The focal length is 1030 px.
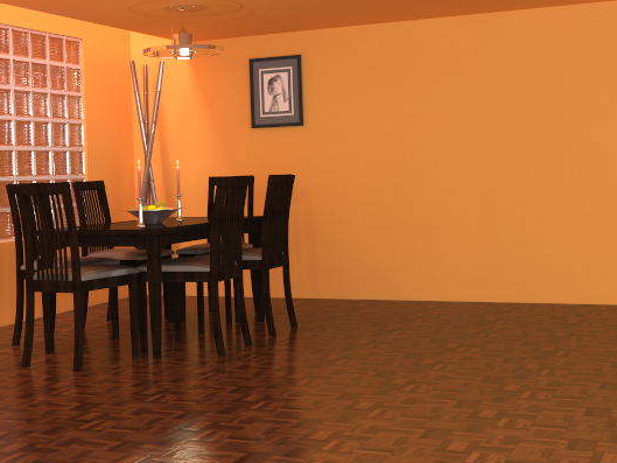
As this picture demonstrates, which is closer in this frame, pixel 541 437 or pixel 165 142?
pixel 541 437

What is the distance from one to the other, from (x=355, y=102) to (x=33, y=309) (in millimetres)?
2743

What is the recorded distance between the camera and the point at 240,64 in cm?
675

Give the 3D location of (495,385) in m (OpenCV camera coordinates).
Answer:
(0.68, 0.56, 3.90)

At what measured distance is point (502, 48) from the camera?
20.1ft

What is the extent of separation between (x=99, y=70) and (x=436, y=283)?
2.56 m

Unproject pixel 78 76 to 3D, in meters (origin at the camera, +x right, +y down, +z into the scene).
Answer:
(-1.47, -0.99, 6.49)

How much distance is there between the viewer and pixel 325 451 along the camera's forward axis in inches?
119

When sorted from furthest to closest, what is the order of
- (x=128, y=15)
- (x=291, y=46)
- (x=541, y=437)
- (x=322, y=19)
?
(x=291, y=46) → (x=322, y=19) → (x=128, y=15) → (x=541, y=437)

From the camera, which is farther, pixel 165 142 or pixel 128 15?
pixel 165 142

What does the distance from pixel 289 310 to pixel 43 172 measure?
5.95ft

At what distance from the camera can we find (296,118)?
6.62m

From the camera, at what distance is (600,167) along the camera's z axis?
5.99 meters

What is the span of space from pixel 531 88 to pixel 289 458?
3708 mm

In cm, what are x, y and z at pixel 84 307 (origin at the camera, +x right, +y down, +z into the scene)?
(-122, 41, 558)

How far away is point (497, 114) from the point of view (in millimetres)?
6171

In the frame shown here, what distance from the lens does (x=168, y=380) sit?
4112mm

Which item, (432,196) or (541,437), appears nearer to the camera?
(541,437)

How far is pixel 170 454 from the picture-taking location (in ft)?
9.96

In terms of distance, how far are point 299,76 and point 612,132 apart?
1.93 meters

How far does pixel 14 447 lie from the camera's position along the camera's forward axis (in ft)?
10.3

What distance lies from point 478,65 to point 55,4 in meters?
2.53

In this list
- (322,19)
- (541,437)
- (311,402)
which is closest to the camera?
(541,437)
